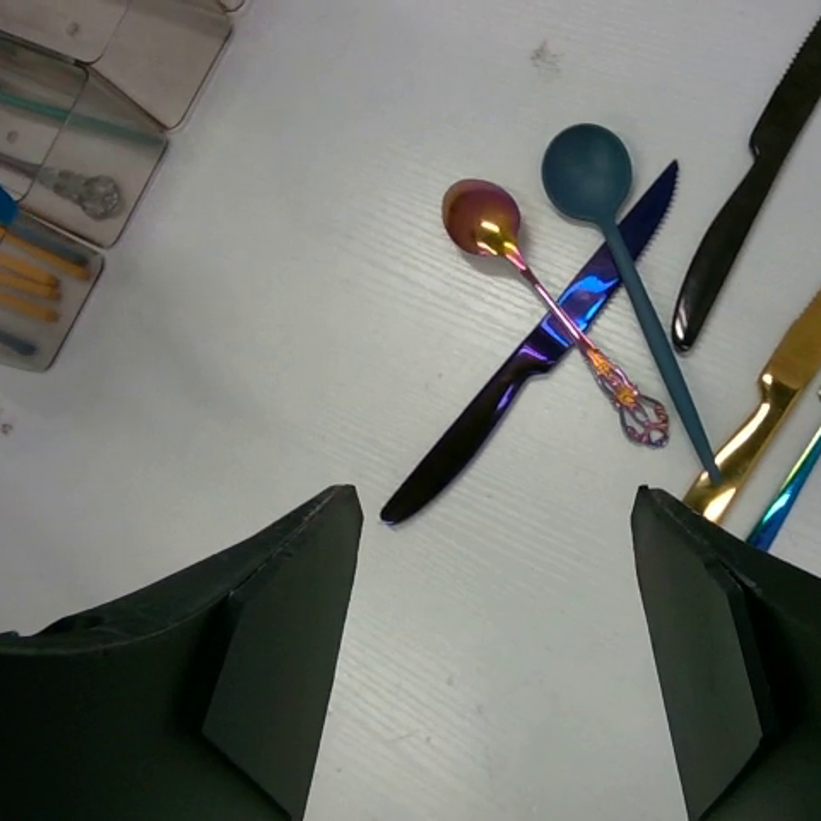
Prompt: In the camera view, which horizontal direction from the gold knife seen at column 815, row 334 is the gripper in?
Response: left

Prompt: Does a move to the right take the gripper toward the blue utensil seen at column 587, row 161?
Response: yes

Prompt: Is the gold knife seen at column 815, row 334 down or up from the blue utensil seen at column 587, row 161, going by the image?
Response: down

